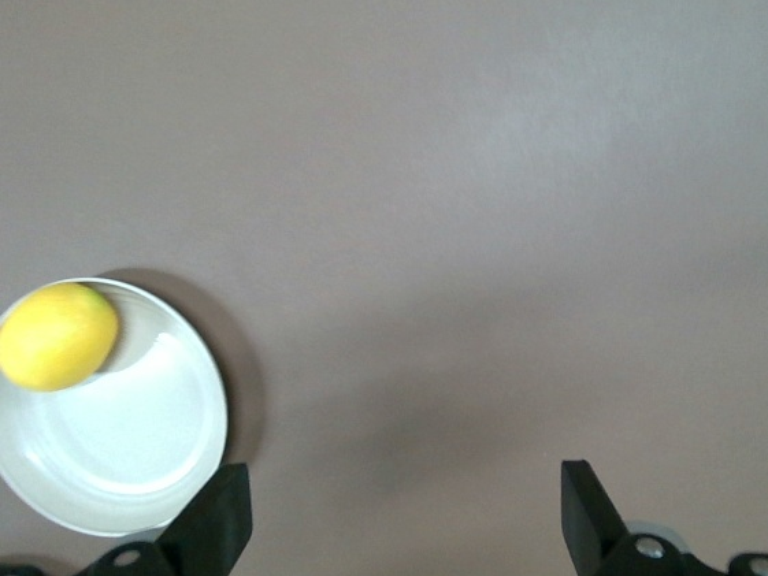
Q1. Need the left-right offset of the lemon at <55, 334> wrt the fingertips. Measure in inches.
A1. left 9.8

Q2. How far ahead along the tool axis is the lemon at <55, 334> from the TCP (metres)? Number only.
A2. 0.195

